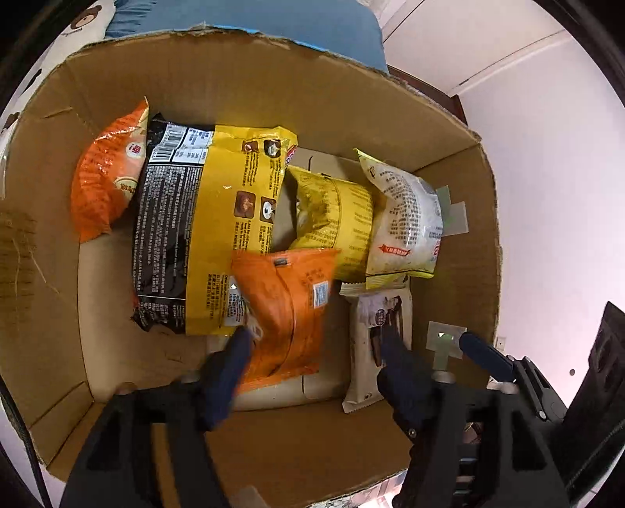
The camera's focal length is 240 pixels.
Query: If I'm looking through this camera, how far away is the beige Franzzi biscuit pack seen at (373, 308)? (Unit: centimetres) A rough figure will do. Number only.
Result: 18
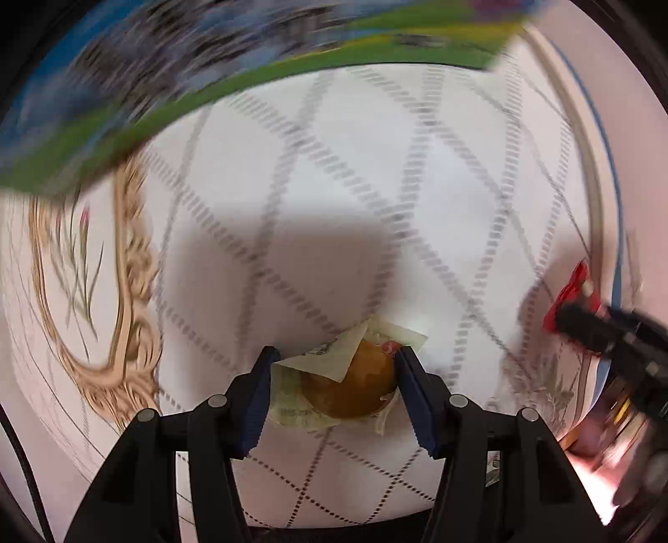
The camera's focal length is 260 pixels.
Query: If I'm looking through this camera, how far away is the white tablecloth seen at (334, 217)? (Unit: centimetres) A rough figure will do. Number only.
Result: 10
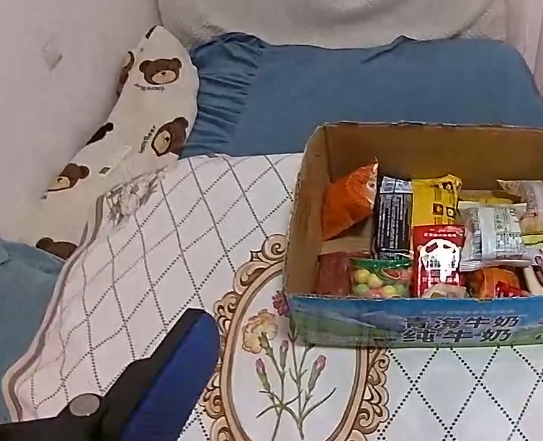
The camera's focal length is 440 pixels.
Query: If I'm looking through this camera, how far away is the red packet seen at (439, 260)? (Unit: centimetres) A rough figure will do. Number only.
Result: 43
